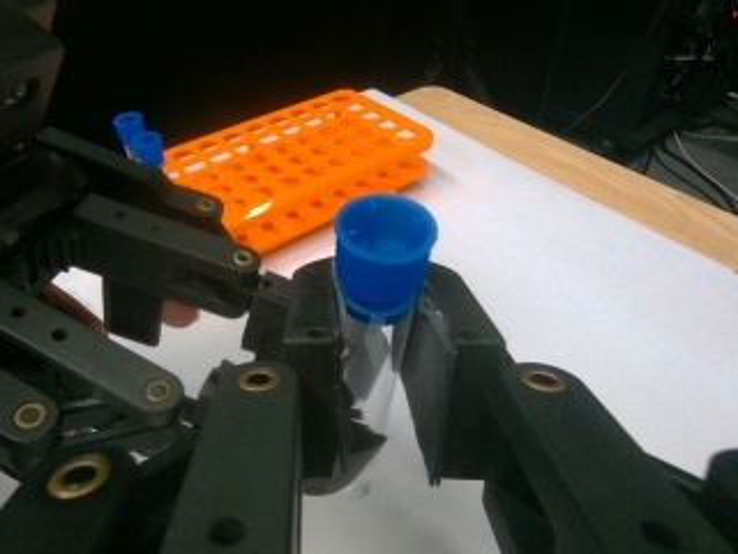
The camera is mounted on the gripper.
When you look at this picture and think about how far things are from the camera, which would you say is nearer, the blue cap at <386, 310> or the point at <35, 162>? The blue cap at <386, 310>, it seems.
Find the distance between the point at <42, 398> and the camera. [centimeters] The depth is 9.3 cm.
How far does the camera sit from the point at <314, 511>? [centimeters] It's roughly 23.8 cm from the lens.
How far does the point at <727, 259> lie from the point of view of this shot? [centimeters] Looks like 39.8 cm.
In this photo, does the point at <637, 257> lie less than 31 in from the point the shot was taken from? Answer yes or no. yes
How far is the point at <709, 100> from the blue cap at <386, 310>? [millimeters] It comes to 2100 mm.
